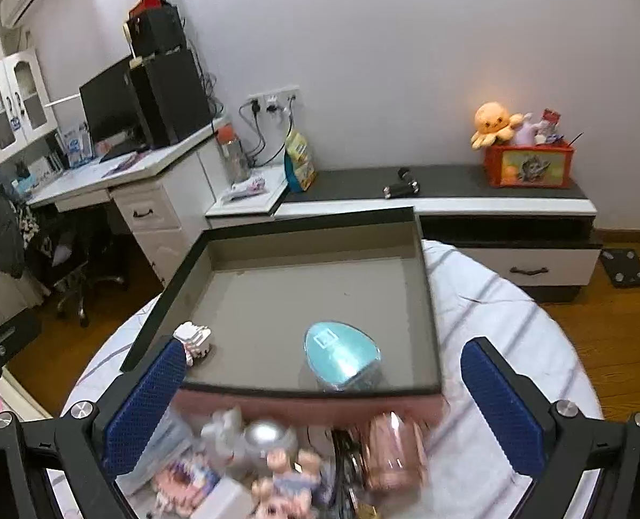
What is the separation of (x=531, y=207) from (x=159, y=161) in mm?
1263

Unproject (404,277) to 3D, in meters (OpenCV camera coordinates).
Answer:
(0.094, 0.020, 0.361)

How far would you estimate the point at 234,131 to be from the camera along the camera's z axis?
140.6 cm

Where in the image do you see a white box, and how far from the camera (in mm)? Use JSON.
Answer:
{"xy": [223, 511], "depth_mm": 169}

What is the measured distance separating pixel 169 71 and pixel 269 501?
1367 mm

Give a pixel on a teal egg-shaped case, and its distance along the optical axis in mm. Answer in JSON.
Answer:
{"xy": [341, 354], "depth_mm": 256}

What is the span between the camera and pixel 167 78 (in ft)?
3.44

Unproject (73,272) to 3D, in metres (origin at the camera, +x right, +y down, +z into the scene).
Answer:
(-1.399, 0.089, 1.492)

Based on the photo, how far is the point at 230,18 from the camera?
106.9cm

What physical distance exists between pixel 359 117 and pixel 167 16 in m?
0.92

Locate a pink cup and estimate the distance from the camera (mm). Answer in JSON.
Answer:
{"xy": [394, 450], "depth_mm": 187}

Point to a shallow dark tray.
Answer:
[421, 287]

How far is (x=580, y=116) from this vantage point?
36.61 inches

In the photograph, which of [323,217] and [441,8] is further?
[441,8]

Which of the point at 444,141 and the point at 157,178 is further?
the point at 444,141

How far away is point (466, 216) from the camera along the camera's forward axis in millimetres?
980

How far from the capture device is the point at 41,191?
1501 millimetres

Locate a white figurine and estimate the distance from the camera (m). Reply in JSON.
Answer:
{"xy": [229, 434], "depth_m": 0.213}

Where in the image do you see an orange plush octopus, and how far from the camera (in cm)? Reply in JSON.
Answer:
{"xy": [491, 124], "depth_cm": 95.7}

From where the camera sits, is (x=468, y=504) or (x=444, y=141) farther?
(x=444, y=141)

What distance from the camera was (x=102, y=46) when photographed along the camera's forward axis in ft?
4.04

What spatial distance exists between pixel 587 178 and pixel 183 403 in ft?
5.28

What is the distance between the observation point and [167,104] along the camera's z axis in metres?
1.08
